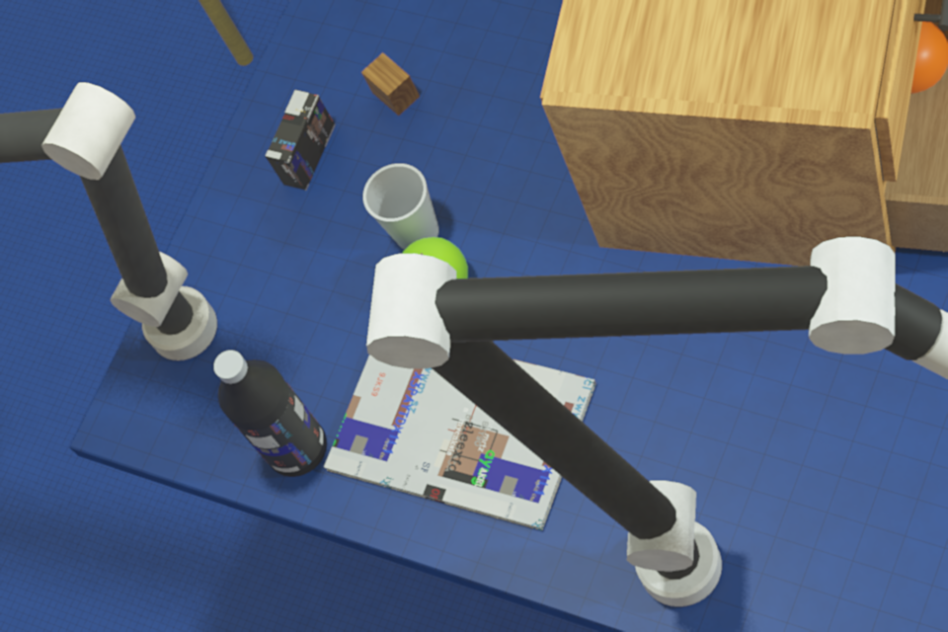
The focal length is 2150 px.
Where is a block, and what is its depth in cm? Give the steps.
Position in the image: (390, 84)
Edges: (370, 63), (411, 104)
Apparent size = √((411 − 370)² + (104 − 63)²) = 58 px
Actual size ≈ 6.5 cm
Depth = focal length × actual size ÷ apparent size = 2150 × 6.5 ÷ 58 = 240.9 cm
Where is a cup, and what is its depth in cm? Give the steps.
Position in the image: (401, 203)
Edges: (384, 167), (414, 241)
Apparent size = √((414 − 384)² + (241 − 167)²) = 80 px
Actual size ≈ 8.7 cm
Depth = focal length × actual size ÷ apparent size = 2150 × 8.7 ÷ 80 = 233.8 cm
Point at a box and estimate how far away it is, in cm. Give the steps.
Position in the image: (300, 139)
Edges: (281, 182), (319, 96)
Apparent size = √((319 − 281)² + (182 − 96)²) = 94 px
Actual size ≈ 10.7 cm
Depth = focal length × actual size ÷ apparent size = 2150 × 10.7 ÷ 94 = 244.7 cm
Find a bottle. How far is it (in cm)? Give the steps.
Position in the image: (270, 415)
Edges: (241, 432), (292, 391)
Apparent size = √((292 − 241)² + (432 − 391)²) = 65 px
Actual size ≈ 6.7 cm
Depth = focal length × actual size ÷ apparent size = 2150 × 6.7 ÷ 65 = 221.6 cm
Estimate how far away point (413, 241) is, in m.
2.361
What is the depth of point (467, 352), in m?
1.688
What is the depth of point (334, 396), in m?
2.337
